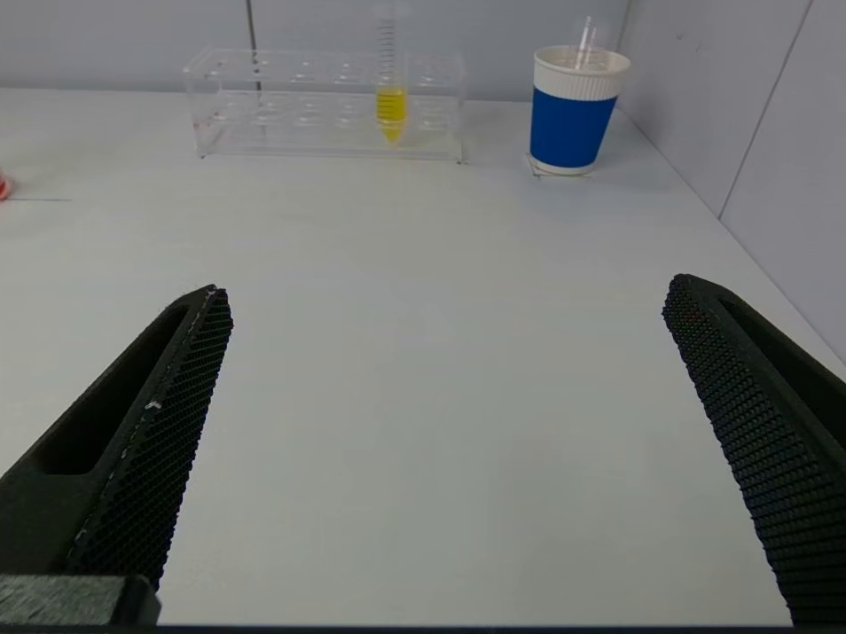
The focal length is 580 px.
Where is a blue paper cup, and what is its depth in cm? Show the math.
Pixel: (574, 91)
Endpoints: (575, 174), (582, 68)
Span in pixels = sqrt((582 - 575)^2 + (174 - 68)^2) = 106 px
Actual span: about 8.9 cm
Depth = focal length * actual span / span in pixels = 580 * 8.9 / 106 = 48.7 cm
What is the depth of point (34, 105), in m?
0.61
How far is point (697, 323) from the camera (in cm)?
11.2
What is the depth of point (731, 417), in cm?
9.9
